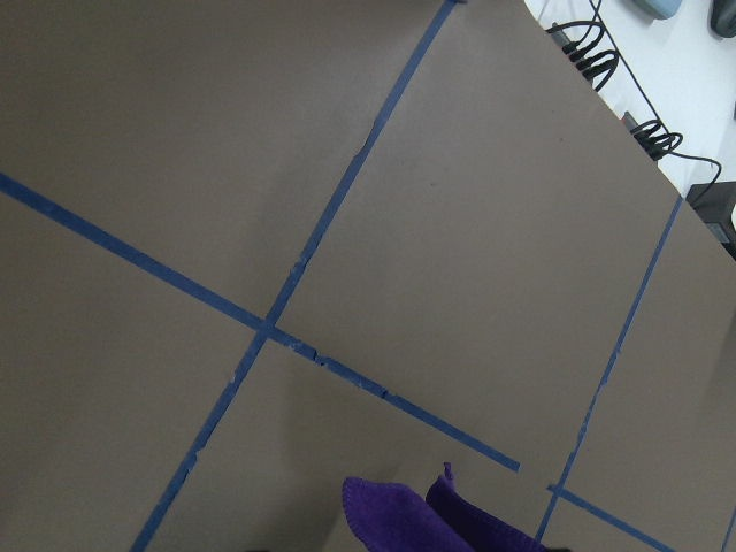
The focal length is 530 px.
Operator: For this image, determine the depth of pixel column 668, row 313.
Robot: Approximately 684 millimetres.
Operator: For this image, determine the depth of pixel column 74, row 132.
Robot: Approximately 344 millimetres.
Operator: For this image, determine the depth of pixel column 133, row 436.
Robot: Approximately 372 millimetres.
